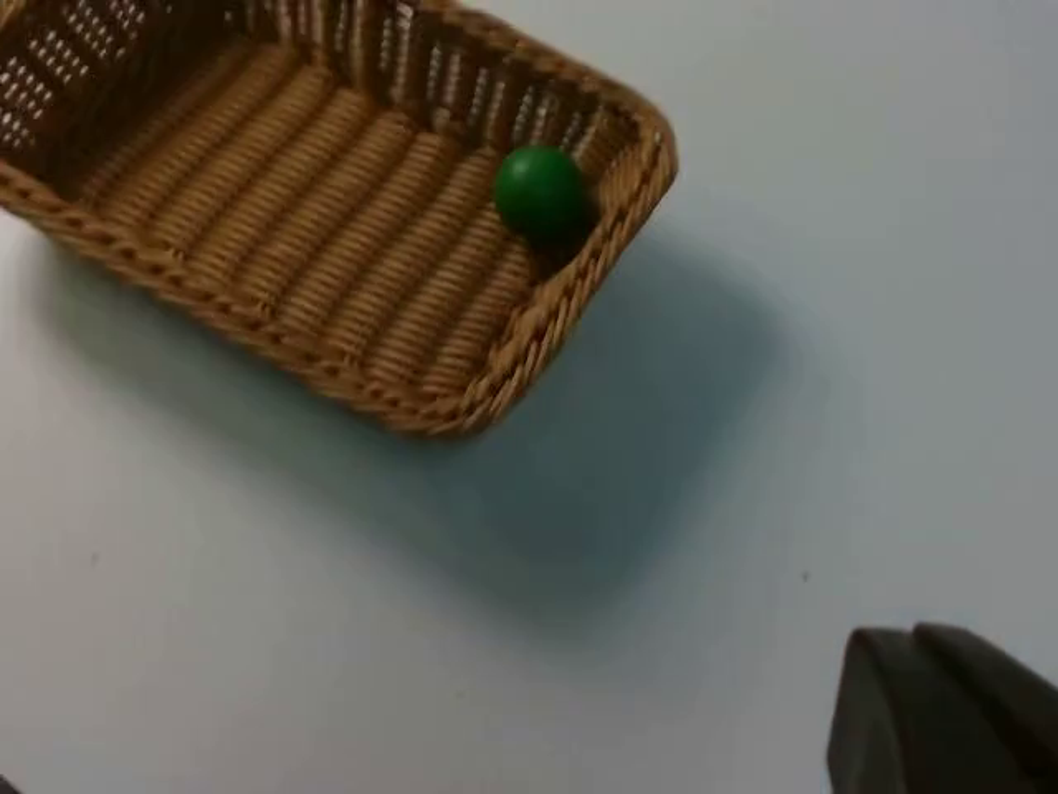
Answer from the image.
Prompt: Teleop here, how wide is the ball so I can set the jaws in cm? Roughly is fine.
Response: 4 cm.

Prompt: Please tell me whether the basket or the ball is farther from the camera.
Response: The ball.

Prompt: Using depth, how far is the basket at pixel x=495, y=373 from the ball at pixel x=539, y=191 in cm? Roughly is fine.
Response: 11 cm.

